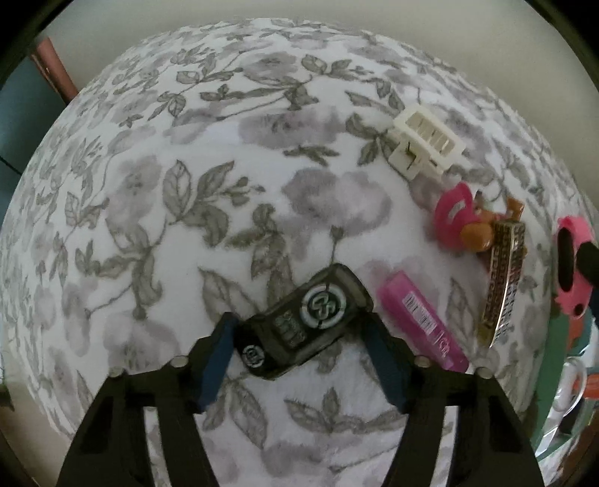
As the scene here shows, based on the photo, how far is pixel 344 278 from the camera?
0.352 feet

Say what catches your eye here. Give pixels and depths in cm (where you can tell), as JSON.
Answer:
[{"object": "white clip", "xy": [425, 144], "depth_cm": 12.3}, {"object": "gold patterned bar", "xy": [504, 289]}, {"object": "black case", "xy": [305, 320], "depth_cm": 10.1}, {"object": "pink tube", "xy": [423, 322], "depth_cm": 10.6}, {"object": "floral cloth", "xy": [157, 210], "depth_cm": 13.9}]

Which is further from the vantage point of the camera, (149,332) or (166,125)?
(166,125)

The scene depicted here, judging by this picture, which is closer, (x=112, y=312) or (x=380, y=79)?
(x=112, y=312)

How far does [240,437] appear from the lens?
0.103m

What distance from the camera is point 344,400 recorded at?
0.359ft

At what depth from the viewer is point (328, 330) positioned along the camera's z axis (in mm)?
99

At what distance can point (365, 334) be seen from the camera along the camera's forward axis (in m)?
0.103

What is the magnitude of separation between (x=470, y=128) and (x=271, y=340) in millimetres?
257

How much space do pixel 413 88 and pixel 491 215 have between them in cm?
16.3

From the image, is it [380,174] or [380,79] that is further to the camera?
[380,79]

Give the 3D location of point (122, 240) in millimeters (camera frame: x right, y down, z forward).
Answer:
(-131, -13, 134)

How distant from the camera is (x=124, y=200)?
0.468 feet

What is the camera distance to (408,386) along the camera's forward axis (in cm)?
6.2

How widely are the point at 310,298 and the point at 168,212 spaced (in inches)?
4.42

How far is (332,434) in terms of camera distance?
4.09 inches

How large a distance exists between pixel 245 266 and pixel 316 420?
0.323 ft

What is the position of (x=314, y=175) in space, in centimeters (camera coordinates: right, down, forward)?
(1.0, -5.3, 14.2)
